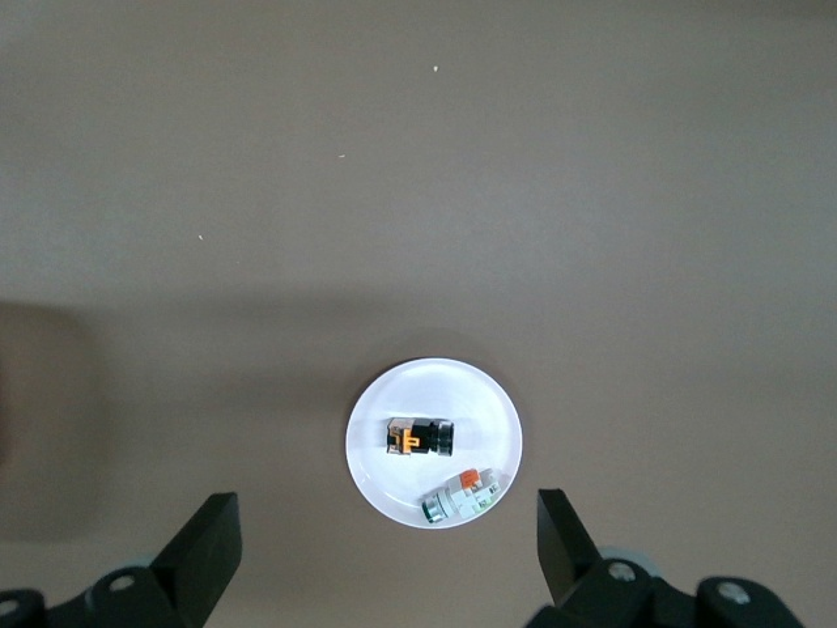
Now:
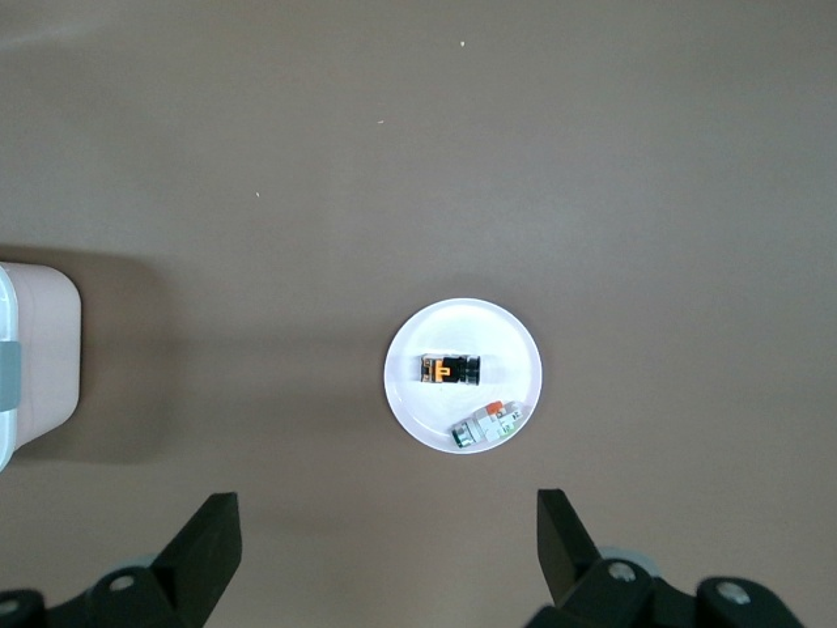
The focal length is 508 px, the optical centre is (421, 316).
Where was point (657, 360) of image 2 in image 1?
[648, 423]
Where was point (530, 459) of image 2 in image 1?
[508, 532]
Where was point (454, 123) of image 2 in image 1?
[425, 158]
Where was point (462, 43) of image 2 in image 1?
[435, 68]
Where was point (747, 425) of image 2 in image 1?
[745, 493]
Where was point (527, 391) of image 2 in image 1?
[506, 459]
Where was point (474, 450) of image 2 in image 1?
[446, 525]
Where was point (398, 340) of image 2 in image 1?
[361, 404]
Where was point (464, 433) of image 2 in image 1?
[436, 507]
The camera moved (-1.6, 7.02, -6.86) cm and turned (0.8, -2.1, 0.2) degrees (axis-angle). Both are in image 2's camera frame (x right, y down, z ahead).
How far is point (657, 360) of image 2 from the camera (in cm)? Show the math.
In image 1: (648, 423)
Lens distortion: small
Without the rotation = (648, 423) rotated by (-0.8, 2.1, -0.2) degrees = (672, 432)
Parallax in y = 432 − 360 = 72 px
Pixels from centre = 432 − 316 = 116 px
Depth = (focal length × move down − pixels from centre × move ahead) / parallax = (508 × 7.02 − 116 × (-6.86)) / 72 = (3566.16 − (-795.76)) / 72 = 4361.92 / 72 = 60.6 cm
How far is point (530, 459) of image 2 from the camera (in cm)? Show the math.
In image 1: (508, 532)
Lens distortion: small
Without the rotation = (508, 532) rotated by (-0.8, 2.1, -0.2) degrees = (529, 542)
Parallax in y = 542 − 459 = 83 px
Pixels from centre = 542 − 316 = 226 px
Depth = (focal length × move down − pixels from centre × move ahead) / parallax = (508 × 7.02 − 226 × (-6.86)) / 83 = (3566.16 − (-1550.36)) / 83 = 5116.52 / 83 = 61.6 cm
